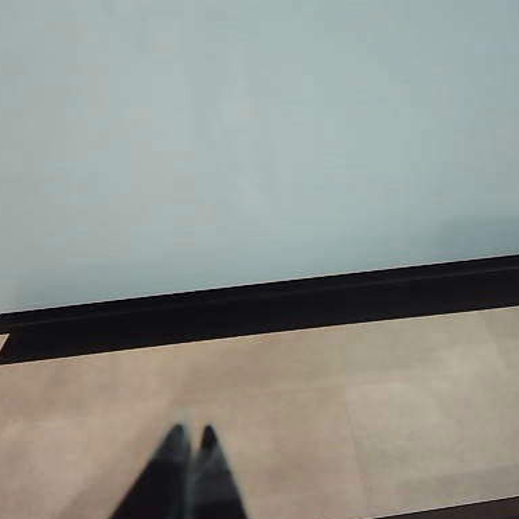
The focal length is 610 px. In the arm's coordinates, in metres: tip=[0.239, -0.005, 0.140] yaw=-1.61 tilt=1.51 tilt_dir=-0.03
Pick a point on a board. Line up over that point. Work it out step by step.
Board: at (211, 84)
Spot straight below the gripper: below the picture
Error right in the picture ≈ -0.018 m
Error up in the picture ≈ 0.255 m
Picture right, in the arm's axes = (cos(yaw), sin(yaw)) = (cos(-1.61), sin(-1.61)) = (-0.039, -0.999)
Picture up, in the arm's axes = (-sin(yaw), cos(yaw)) = (0.999, -0.039)
Move = error right × picture right + error up × picture up = -0.018 × (-0.039, -0.999) + 0.255 × (0.999, -0.039) = (0.255, 0.008) m
Target = tip + move = (0.239, -0.005) + (0.255, 0.008) = (0.494, 0.003) m
Length of the move = √(0.255² + 0.008²) = 0.255 m
Lined up already (within 0.02 m)? 0.255 ≥ 0.02, so no
